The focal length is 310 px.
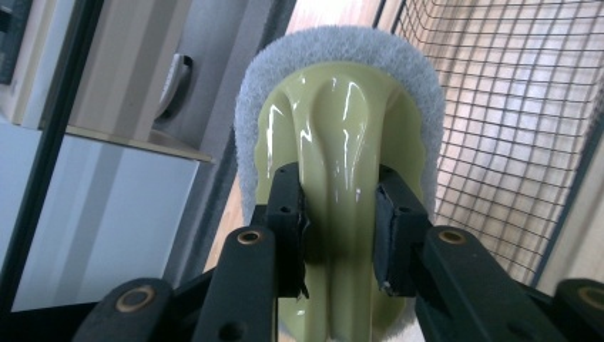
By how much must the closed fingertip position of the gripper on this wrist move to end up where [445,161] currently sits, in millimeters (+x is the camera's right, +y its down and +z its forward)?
(122, -16, 170)

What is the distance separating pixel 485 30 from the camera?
27.8 centimetres

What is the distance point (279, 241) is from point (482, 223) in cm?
24.1

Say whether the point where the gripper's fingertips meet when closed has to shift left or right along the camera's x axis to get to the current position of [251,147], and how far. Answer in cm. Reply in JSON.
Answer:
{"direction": "left", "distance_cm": 3.0}

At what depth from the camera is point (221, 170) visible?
1.499m

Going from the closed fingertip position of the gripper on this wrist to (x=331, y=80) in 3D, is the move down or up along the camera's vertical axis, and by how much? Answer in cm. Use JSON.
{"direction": "up", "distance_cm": 3.3}

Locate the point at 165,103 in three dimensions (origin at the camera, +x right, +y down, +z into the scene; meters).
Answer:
(-0.770, -0.385, 1.742)

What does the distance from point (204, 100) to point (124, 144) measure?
1.894 feet

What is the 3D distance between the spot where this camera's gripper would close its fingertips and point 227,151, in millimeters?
1425

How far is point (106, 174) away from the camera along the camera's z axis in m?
1.160

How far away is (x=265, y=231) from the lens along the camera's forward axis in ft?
0.240

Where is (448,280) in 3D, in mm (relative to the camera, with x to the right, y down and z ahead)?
(28, 21, 60)

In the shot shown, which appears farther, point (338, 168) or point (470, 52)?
point (470, 52)

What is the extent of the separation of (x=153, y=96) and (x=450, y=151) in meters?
1.248

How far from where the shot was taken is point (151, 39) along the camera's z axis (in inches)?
46.81

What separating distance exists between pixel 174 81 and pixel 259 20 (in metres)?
0.626

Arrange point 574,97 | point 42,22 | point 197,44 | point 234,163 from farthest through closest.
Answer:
point 197,44 → point 234,163 → point 42,22 → point 574,97

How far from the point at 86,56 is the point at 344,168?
941 millimetres

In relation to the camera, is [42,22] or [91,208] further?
[91,208]

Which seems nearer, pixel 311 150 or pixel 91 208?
pixel 311 150

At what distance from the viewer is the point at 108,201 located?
1.192 meters

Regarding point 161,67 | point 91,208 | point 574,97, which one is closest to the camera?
point 574,97

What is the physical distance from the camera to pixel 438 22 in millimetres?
306

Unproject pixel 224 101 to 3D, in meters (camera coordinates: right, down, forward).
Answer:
(-0.393, -0.350, 1.560)

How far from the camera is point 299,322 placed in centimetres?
9.3

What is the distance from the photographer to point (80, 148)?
108.1 centimetres

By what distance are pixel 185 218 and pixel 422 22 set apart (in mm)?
1378
